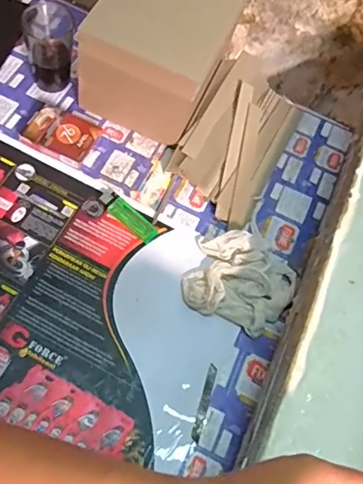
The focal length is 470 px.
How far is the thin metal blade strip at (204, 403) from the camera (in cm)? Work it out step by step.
Edges: (214, 365), (194, 441)
True span ≈ 8.2 cm
Span in pixels = sqrt((214 - 194)^2 + (441 - 365)^2) = 79 px
Depth = focal length * true span / span in pixels = 470 * 8.2 / 79 = 48.8 cm
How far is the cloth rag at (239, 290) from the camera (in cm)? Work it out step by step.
Edges: (197, 245), (295, 290)
True span ≈ 12.4 cm
Span in pixels = sqrt((295 - 197)^2 + (290 - 245)^2) = 108 px
Depth = focal length * true span / span in pixels = 470 * 12.4 / 108 = 54.0 cm
